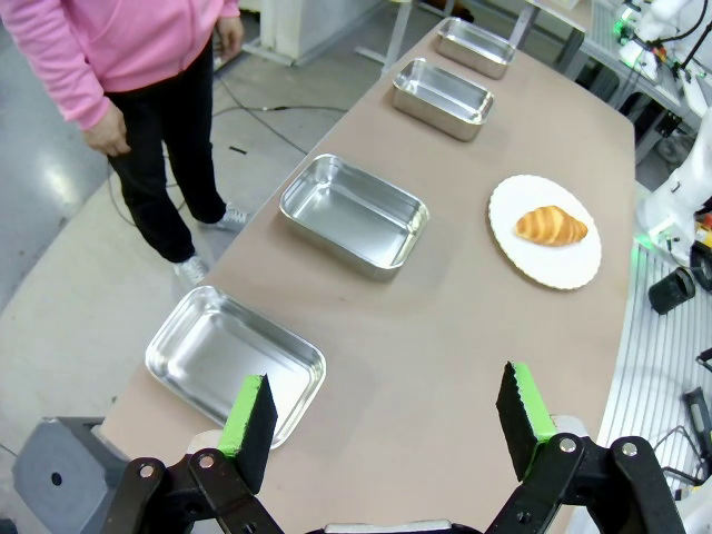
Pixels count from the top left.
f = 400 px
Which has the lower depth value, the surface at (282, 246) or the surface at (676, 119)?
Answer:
surface at (282, 246)
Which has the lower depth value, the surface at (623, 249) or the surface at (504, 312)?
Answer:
surface at (504, 312)
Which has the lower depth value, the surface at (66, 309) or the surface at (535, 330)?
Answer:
surface at (535, 330)
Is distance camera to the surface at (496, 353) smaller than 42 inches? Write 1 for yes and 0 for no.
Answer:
1
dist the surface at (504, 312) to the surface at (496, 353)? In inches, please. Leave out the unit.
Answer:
2.6
